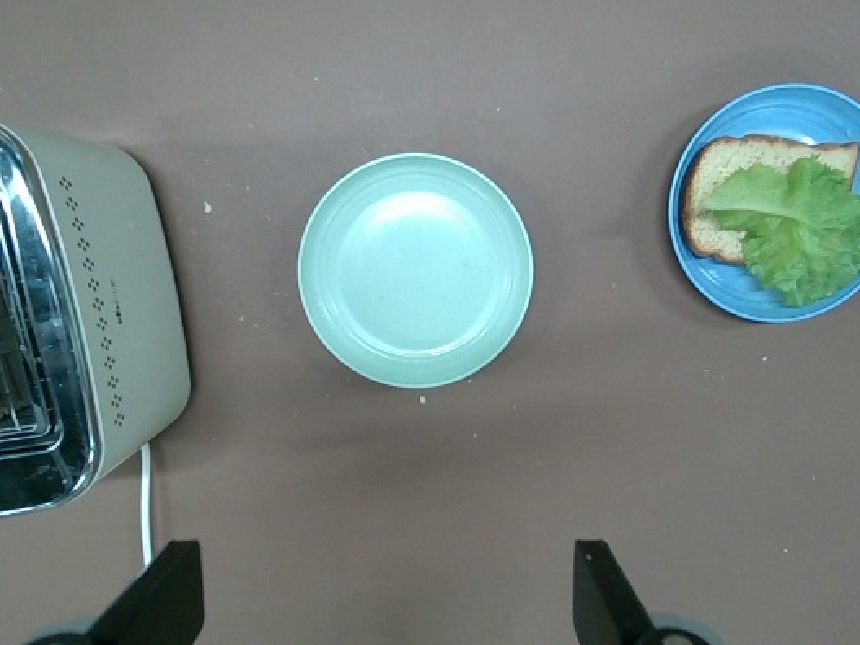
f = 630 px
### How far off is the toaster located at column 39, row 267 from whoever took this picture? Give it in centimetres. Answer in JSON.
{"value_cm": 37.3}

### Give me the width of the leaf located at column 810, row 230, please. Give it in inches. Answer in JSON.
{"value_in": 5.1}

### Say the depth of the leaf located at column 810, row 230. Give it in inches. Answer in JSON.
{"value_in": 20.1}

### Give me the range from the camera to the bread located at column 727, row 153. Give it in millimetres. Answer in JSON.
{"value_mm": 523}

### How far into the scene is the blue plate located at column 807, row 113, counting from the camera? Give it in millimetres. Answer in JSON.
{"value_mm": 534}

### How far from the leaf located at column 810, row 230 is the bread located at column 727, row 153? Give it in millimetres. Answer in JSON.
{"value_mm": 91}

